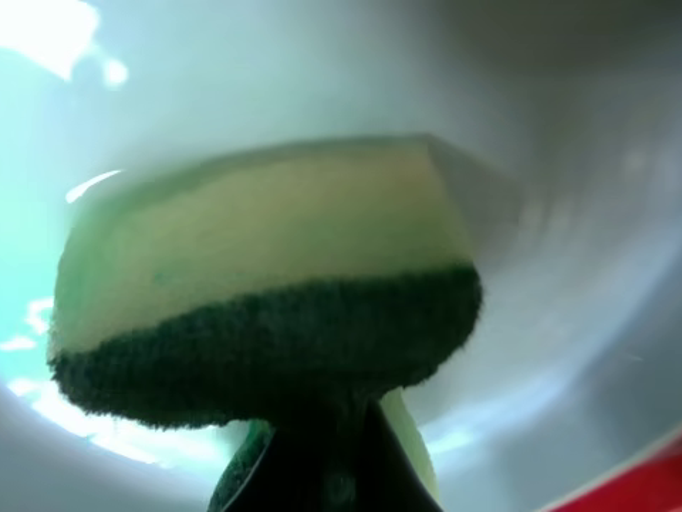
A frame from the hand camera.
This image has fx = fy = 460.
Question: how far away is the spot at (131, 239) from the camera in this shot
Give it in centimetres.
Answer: 7.1

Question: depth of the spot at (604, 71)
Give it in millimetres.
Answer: 74

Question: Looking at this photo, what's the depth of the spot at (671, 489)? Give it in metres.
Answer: 0.185

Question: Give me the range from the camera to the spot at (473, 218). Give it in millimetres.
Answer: 85

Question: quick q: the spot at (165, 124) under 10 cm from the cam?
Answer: Yes

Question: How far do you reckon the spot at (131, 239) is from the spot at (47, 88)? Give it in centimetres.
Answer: 2.3

